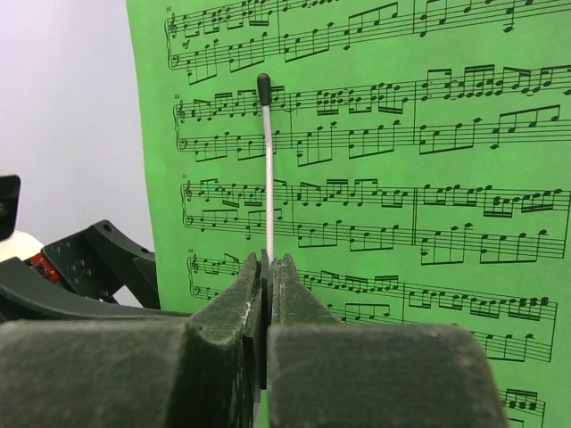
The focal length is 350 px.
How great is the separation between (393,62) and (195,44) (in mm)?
91

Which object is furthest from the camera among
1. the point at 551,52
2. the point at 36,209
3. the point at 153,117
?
the point at 36,209

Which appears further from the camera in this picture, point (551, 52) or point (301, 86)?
point (301, 86)

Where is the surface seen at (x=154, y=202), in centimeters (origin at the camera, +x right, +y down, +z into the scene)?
(-7.3, -0.7, 19.0)

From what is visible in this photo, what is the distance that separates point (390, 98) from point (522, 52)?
44 mm

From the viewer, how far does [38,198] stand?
1.770 feet

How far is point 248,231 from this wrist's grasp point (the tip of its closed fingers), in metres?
0.027

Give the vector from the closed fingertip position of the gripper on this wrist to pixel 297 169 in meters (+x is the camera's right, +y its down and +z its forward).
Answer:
(0.010, -0.040, 0.003)

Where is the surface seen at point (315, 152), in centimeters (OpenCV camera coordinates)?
(1.1, -2.7, 14.8)

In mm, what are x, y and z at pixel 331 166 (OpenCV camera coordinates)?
(18, -21, 146)

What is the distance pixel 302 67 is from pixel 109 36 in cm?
48.3

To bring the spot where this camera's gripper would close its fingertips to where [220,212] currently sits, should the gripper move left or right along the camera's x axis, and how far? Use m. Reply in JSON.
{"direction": "left", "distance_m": 0.028}

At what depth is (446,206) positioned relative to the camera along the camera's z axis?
13.4cm

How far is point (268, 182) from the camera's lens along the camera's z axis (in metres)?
0.156

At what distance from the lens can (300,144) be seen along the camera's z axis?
150 mm

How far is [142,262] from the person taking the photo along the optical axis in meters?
0.246

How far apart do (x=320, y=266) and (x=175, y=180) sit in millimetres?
88

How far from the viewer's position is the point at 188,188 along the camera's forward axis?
7.05 inches

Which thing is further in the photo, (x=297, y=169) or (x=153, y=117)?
(x=153, y=117)

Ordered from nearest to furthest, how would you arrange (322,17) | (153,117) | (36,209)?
(322,17) < (153,117) < (36,209)

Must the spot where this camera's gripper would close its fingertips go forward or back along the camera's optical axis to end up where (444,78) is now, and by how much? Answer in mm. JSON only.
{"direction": "back", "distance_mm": 24}

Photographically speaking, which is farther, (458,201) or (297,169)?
(297,169)

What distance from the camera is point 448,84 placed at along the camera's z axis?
125 millimetres

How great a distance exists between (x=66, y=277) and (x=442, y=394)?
0.233 meters

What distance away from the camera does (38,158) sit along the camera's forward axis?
0.522 meters

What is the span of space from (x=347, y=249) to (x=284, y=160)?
47 mm

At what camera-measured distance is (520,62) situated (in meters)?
0.116
